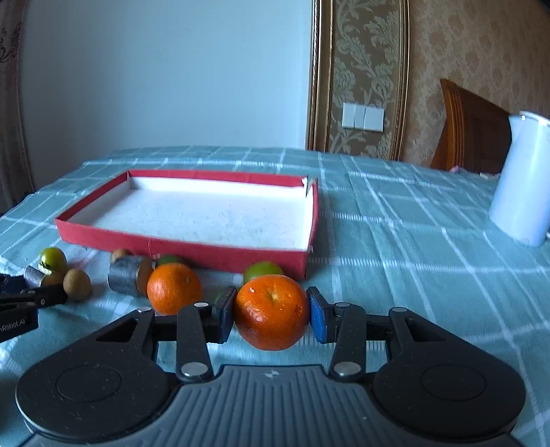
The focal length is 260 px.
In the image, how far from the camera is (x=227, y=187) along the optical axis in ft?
1.300

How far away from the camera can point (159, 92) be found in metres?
0.794

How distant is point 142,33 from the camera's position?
674mm

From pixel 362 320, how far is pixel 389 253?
224mm

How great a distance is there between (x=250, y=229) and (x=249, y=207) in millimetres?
57

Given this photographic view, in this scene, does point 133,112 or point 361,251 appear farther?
point 133,112

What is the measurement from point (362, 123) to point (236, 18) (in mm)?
602

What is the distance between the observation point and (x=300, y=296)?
0.398ft

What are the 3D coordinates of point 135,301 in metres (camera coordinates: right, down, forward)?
(-0.120, 0.067, 0.195)

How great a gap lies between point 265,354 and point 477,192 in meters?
0.658

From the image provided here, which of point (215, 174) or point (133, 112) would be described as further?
point (133, 112)

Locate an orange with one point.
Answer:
(272,311)

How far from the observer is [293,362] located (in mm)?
159

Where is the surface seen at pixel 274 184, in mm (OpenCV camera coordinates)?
(-1, -59, 390)

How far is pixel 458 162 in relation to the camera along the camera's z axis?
0.908m

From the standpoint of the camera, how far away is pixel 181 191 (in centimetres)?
39.9

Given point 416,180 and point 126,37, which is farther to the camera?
point 126,37

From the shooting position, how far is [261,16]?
2.342 ft
